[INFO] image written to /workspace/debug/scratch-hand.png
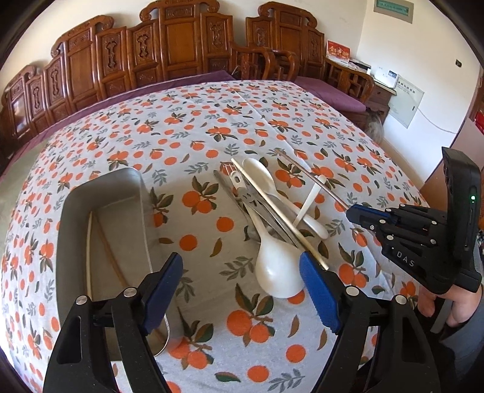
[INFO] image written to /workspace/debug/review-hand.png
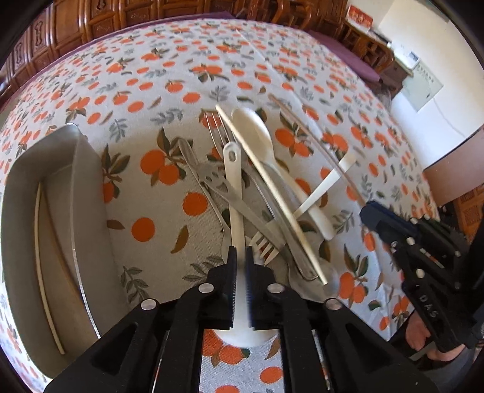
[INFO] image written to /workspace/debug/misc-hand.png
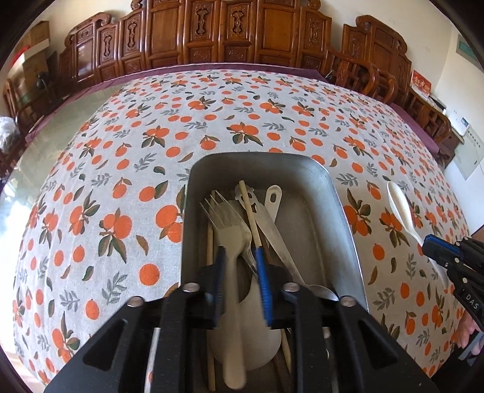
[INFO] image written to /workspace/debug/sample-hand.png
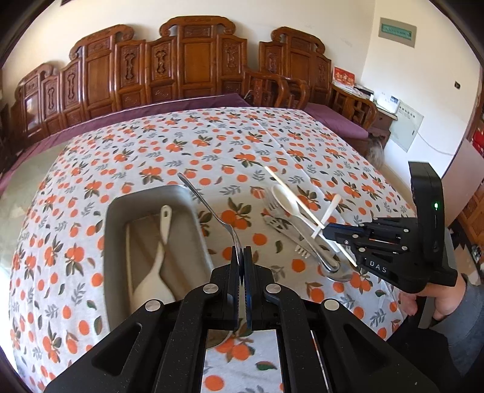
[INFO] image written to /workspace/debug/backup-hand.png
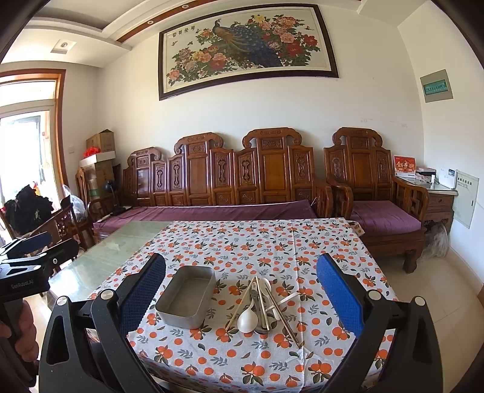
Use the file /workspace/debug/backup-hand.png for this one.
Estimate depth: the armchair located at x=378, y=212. I'd estimate 108.3 centimetres.
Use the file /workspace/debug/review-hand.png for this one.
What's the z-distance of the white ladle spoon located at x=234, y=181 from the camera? 15.9 centimetres.
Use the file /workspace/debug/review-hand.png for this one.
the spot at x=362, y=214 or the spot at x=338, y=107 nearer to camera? the spot at x=362, y=214
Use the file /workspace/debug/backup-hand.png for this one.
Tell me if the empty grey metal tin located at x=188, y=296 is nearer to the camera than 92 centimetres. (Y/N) Y.
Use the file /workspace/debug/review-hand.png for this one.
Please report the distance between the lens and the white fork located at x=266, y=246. I'd say 15.0 centimetres.
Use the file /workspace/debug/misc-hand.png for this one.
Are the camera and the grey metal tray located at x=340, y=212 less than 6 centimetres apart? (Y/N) N.
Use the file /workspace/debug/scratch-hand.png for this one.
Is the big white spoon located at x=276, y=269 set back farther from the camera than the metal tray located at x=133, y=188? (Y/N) N.
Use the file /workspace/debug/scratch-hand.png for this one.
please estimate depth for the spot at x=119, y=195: It's roughly 21.8 centimetres from the lens.
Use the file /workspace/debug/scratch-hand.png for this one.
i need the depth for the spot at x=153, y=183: Roughly 25.5 centimetres.
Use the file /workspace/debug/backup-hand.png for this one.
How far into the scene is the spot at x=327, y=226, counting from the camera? The camera is 83.5 centimetres from the spot at x=327, y=226.
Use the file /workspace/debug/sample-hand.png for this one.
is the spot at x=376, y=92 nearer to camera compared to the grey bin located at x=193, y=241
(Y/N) N.
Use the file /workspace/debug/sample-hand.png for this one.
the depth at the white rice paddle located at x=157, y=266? 20.4 centimetres or so.
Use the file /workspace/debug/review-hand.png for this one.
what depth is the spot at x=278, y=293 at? The depth is 7.5 centimetres.
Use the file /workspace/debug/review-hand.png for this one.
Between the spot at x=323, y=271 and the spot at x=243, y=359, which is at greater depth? The spot at x=323, y=271, by depth.
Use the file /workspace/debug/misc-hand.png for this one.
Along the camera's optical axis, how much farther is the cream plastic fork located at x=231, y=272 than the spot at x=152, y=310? By about 6.9 centimetres.
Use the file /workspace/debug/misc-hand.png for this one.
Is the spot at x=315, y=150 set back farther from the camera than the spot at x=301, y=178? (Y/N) Y.
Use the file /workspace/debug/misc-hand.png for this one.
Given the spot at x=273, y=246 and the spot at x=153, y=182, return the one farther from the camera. The spot at x=153, y=182 lies farther out.
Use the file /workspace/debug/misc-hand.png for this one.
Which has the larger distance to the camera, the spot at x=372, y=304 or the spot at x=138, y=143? The spot at x=138, y=143 is the farther one.
